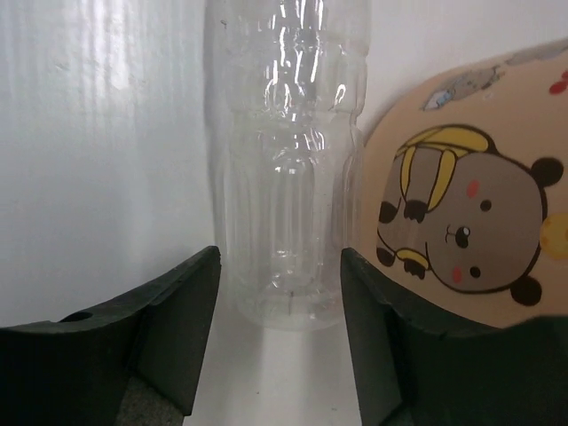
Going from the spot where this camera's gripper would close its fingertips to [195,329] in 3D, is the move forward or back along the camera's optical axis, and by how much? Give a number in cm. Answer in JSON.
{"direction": "back", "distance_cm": 3.5}

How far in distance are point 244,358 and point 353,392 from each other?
4.08 inches

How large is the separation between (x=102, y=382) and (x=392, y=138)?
171 mm

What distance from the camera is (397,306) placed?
8.3cm

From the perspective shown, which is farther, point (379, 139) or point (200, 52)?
point (379, 139)

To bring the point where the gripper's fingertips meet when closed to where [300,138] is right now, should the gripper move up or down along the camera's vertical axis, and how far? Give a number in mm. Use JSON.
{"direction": "up", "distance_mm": 53}

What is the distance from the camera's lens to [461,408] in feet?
0.161

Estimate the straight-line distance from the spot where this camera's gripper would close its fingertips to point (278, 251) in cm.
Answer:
2.5

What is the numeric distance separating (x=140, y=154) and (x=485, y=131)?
0.487 feet

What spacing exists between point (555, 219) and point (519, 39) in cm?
24.8

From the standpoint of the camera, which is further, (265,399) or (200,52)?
(265,399)

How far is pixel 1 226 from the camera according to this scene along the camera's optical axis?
13.5 centimetres

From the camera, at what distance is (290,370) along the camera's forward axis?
22.2cm

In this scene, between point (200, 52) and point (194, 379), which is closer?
point (194, 379)

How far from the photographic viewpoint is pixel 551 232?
111 mm

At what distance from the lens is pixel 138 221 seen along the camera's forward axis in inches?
6.32

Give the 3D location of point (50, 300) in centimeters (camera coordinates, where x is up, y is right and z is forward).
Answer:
(-3.9, -10.4, 14.8)

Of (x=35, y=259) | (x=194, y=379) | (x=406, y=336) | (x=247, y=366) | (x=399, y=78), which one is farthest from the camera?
(x=399, y=78)

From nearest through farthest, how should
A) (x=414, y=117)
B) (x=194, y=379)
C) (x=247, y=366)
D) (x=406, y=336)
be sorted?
(x=406, y=336) → (x=194, y=379) → (x=414, y=117) → (x=247, y=366)

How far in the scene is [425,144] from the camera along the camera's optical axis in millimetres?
166

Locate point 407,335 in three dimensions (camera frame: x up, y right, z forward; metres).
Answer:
(-0.023, 0.021, 0.064)

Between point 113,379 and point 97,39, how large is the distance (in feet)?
0.442

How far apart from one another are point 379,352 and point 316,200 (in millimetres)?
101

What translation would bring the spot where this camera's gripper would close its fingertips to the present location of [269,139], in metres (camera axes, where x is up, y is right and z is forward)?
(0.052, -0.005, 0.014)

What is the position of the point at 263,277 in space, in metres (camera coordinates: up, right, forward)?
(-0.034, -0.015, 0.176)

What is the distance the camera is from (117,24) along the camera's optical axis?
0.469ft

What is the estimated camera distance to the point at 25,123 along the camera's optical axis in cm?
13.3
